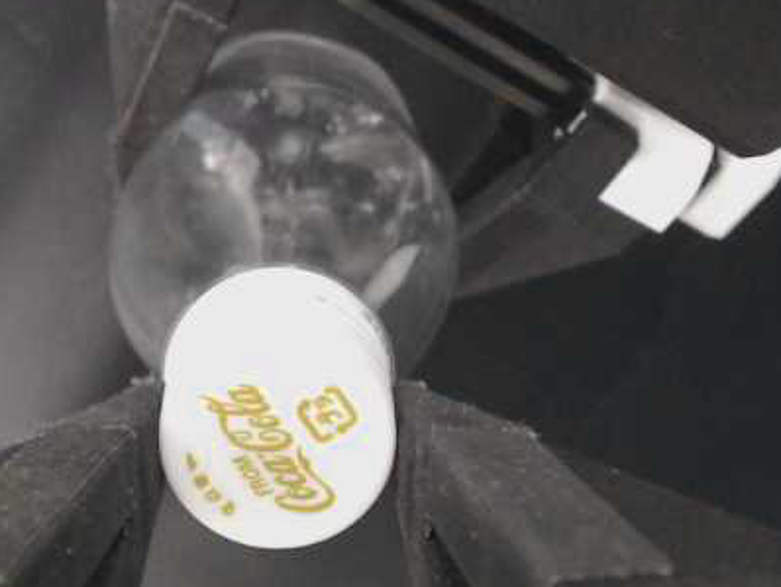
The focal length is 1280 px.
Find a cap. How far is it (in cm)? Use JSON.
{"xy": [279, 411], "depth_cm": 14.9}
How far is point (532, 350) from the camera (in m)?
0.352
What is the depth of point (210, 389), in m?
0.148
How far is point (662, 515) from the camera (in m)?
0.101
